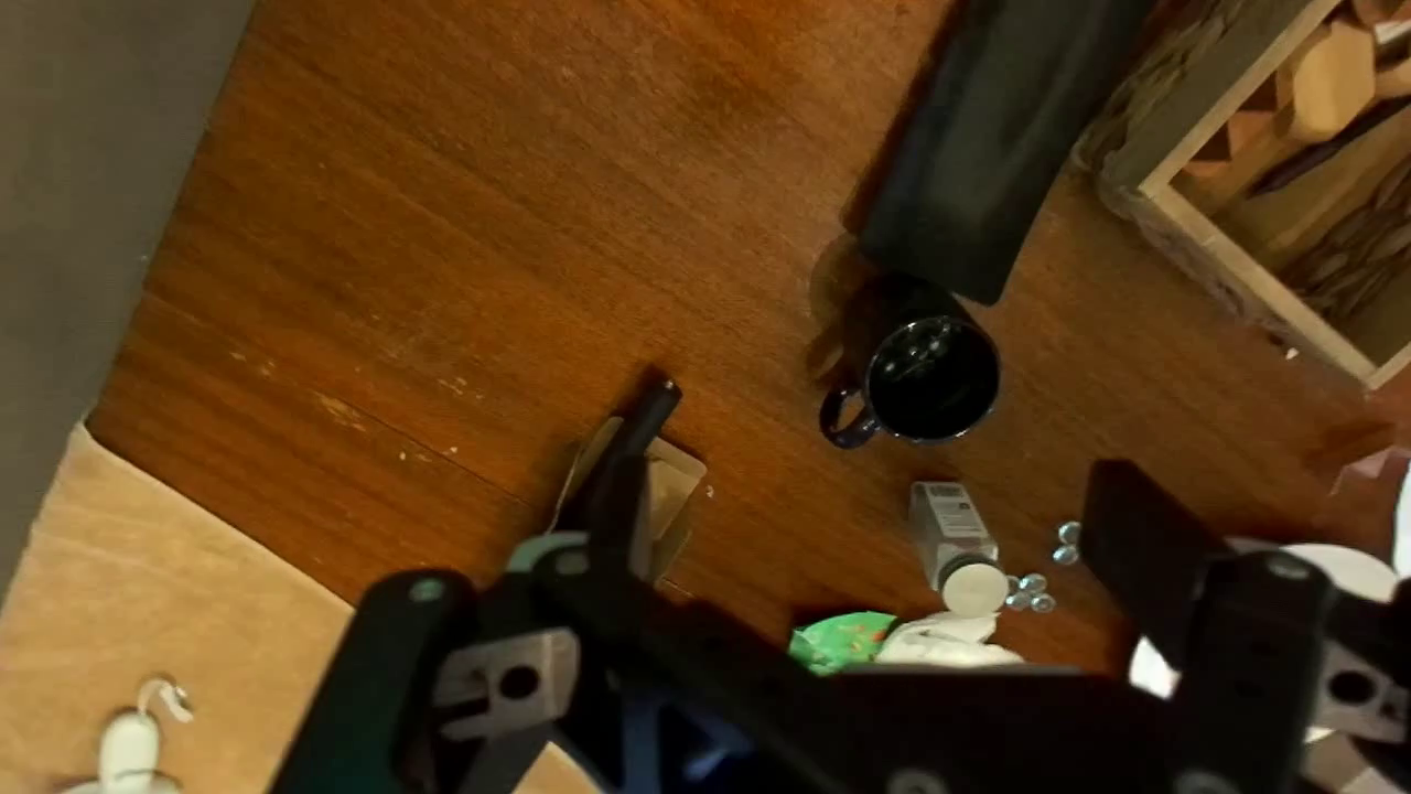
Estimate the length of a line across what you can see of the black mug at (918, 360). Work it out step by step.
True size ≈ 9.5 cm
Edges: (900, 436), (936, 286)
Size in the image = √((936 − 900)² + (436 − 286)²) = 154 px
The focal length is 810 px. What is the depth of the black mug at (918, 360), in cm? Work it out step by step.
Distance = focal length × true size ÷ size in the image = 810 × 9.5 ÷ 154 = 50.0 cm
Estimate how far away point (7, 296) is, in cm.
139.2
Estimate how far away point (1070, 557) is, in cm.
63.8
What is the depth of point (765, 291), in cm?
55.3
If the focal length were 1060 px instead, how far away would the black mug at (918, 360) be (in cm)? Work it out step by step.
Distance = focal length × true size ÷ size in the image = 1060 × 9.5 ÷ 154 = 65.4 cm
